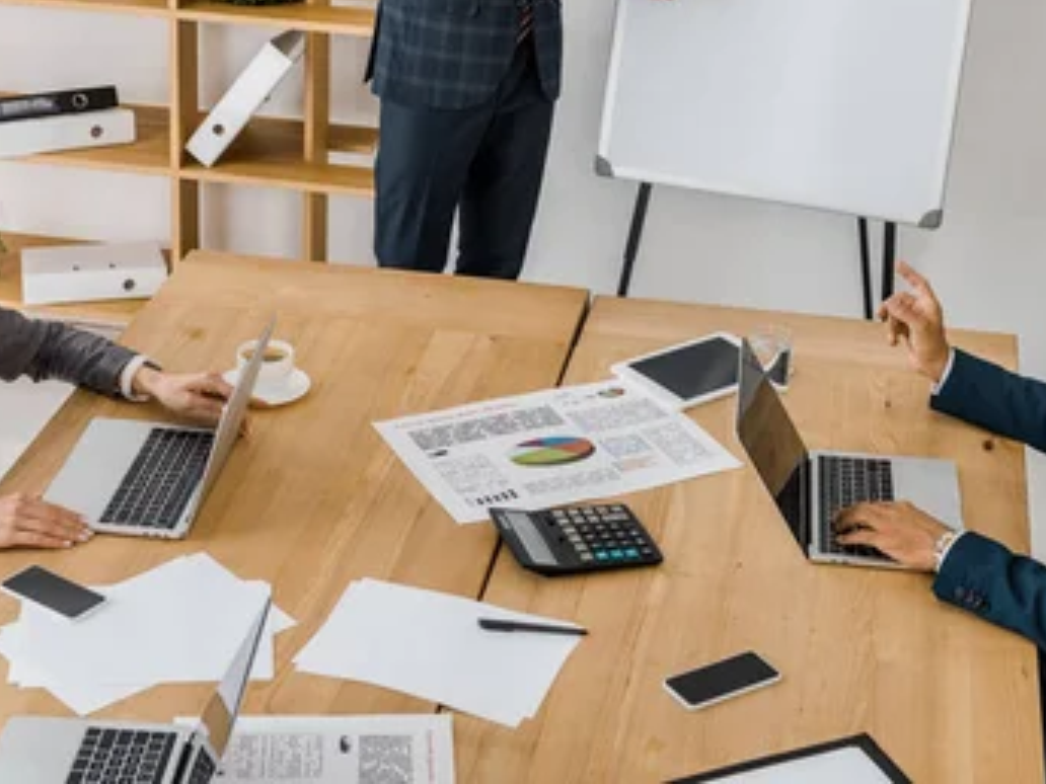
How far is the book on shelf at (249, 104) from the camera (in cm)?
440.6
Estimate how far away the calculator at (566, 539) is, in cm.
254.3
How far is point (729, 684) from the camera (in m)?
2.303
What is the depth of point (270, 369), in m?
2.895
